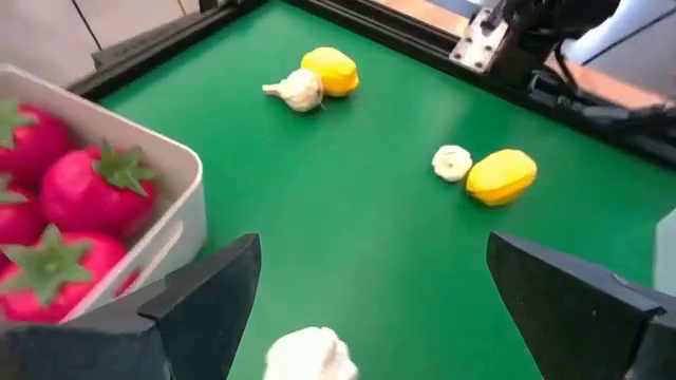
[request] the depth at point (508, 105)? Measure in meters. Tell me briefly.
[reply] Point (508, 105) sits 0.454 meters from the camera.
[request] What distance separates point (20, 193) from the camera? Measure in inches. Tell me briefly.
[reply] Measured from the camera, point (20, 193) is 8.7 inches away.
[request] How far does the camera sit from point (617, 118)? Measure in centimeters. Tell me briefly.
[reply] Point (617, 118) has a depth from the camera of 42.7 centimeters.
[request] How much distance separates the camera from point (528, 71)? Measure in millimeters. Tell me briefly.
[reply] Relative to the camera, point (528, 71) sits at a depth of 436 millimeters.
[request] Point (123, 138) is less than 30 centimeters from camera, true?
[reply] yes
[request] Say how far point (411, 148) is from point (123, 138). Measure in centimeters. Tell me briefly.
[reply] From point (411, 148) to point (123, 138) it is 27.0 centimeters.
